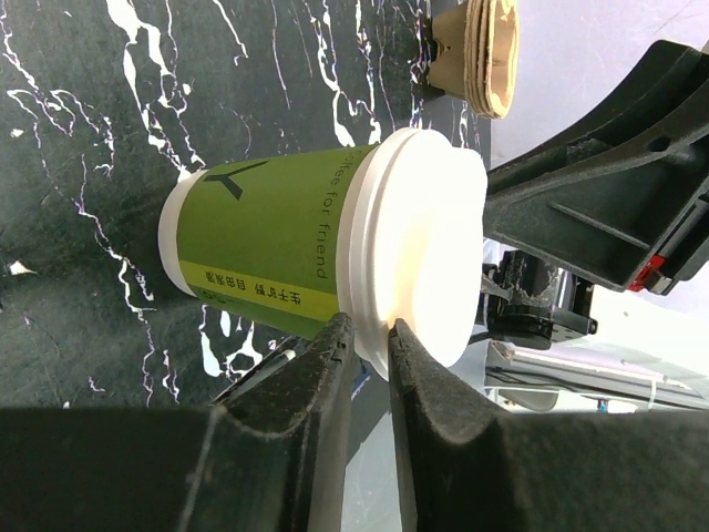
* **relative depth the spot at (617,347) wrt the spot at (267,173) (inches):** 9.3
* **relative depth the spot at (592,170) wrt the spot at (9,317) (inches):** 1.3
* **depth at the spot at (708,327) (inches):** 16.9
* **depth of the spot at (279,277) (inches):** 6.4
* **depth reading for the spot at (189,203) (inches):** 7.6
